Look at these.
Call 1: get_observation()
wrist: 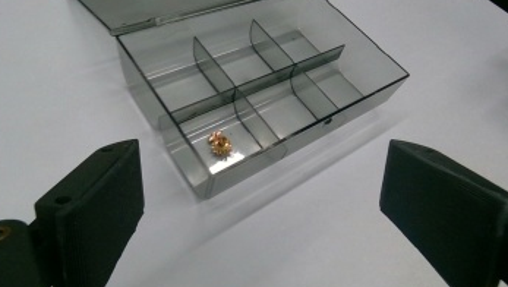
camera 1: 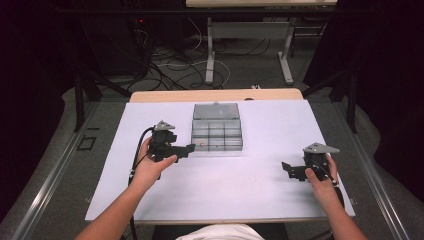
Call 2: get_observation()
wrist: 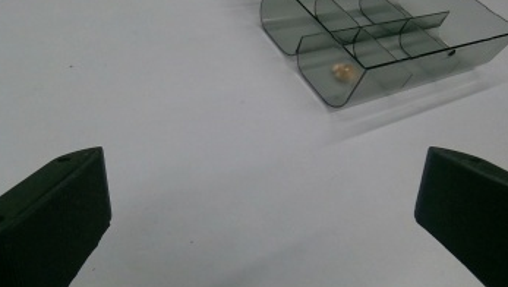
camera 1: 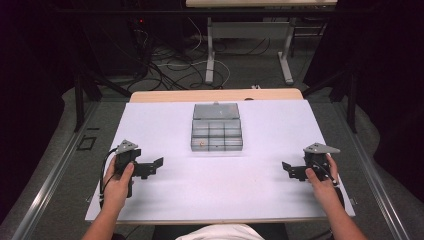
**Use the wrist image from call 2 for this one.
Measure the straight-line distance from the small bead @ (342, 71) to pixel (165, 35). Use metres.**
0.140

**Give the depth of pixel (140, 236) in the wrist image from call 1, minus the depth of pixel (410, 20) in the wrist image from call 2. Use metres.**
-0.109

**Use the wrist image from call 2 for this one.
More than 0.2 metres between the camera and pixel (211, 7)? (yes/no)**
yes

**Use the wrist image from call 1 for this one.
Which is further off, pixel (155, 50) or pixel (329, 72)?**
pixel (329, 72)

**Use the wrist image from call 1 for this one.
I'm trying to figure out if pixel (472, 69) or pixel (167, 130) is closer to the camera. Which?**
pixel (167, 130)

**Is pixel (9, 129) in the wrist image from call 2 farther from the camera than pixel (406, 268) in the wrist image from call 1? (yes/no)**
no

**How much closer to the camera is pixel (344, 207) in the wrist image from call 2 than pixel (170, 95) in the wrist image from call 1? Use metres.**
0.057

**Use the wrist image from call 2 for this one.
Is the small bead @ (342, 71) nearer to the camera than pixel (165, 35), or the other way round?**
small bead @ (342, 71)

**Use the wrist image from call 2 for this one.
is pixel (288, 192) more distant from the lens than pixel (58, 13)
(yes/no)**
no

